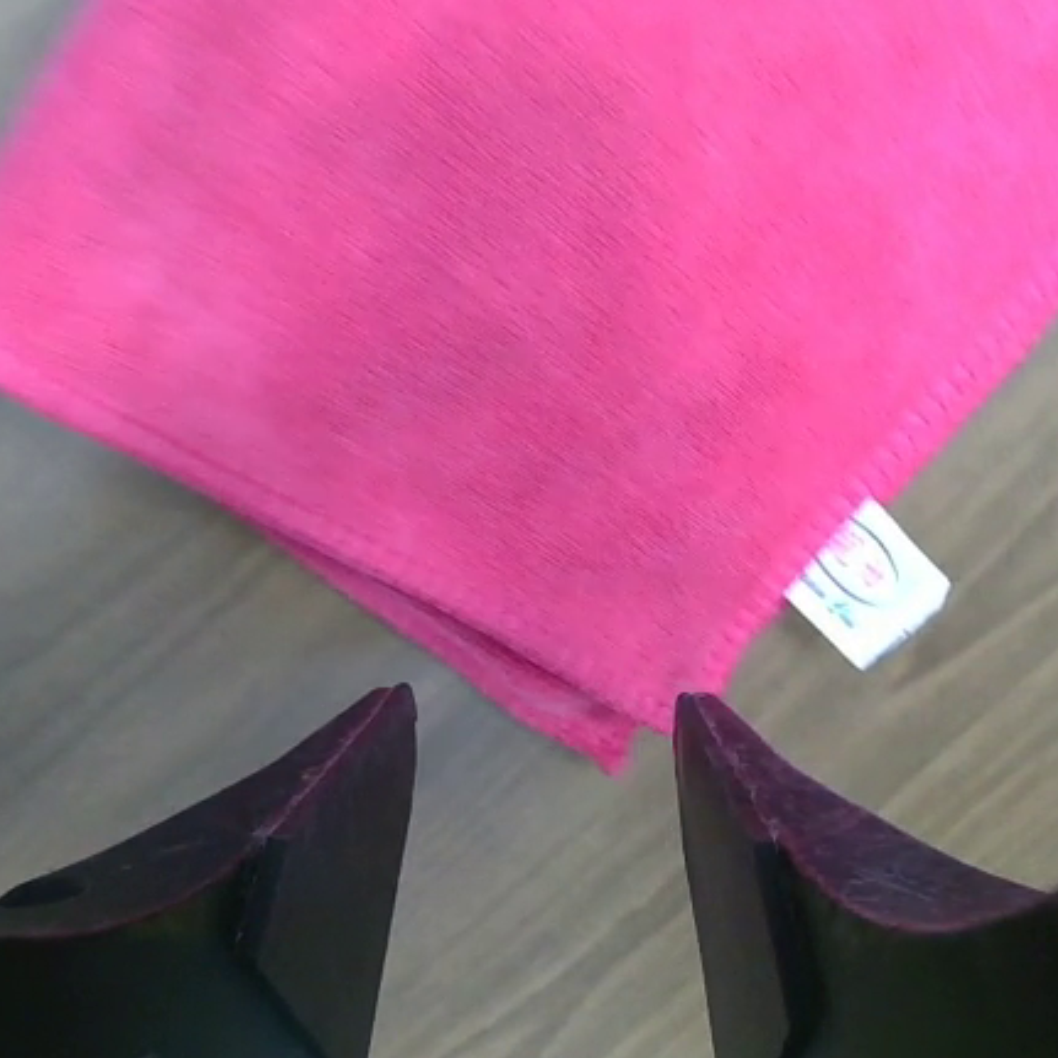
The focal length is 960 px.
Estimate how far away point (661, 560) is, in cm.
17.4
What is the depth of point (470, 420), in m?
0.158
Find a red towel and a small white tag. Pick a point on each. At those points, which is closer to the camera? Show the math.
Red towel: at (551, 308), depth: about 15.3 cm
Small white tag: at (872, 587), depth: about 18.5 cm
Depths: 15.3 < 18.5
Closer: red towel
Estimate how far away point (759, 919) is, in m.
0.084
